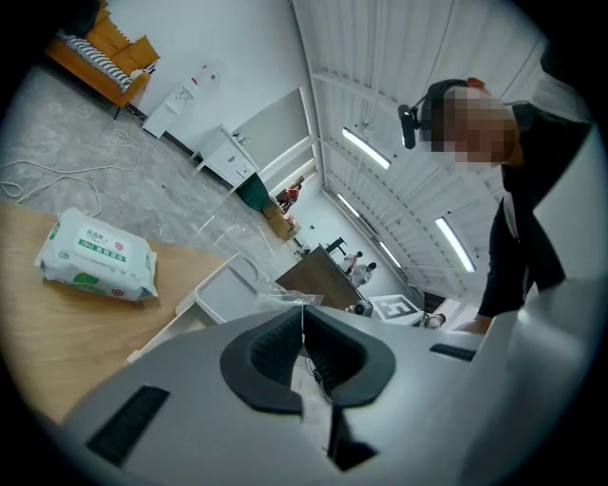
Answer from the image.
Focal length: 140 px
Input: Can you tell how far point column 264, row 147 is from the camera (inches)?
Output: 120.0
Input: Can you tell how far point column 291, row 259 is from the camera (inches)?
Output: 136.2
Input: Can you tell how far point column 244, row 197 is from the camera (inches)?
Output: 125.7
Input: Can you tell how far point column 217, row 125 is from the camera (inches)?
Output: 73.9
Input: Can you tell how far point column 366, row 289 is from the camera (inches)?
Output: 179.6
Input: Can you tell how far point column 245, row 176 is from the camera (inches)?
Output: 106.1
